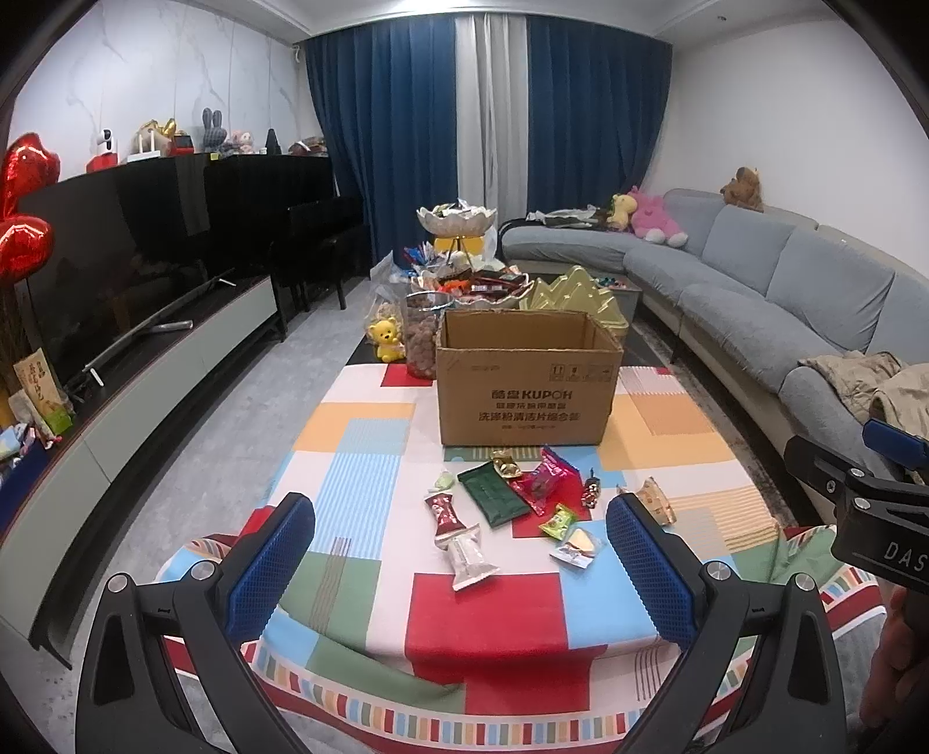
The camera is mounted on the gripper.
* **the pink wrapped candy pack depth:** 0.406 meters
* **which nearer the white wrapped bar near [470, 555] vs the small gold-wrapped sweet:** the white wrapped bar
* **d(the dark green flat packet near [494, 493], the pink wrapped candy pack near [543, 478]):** 0.061 meters
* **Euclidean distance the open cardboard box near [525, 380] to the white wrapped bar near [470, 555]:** 0.213 meters
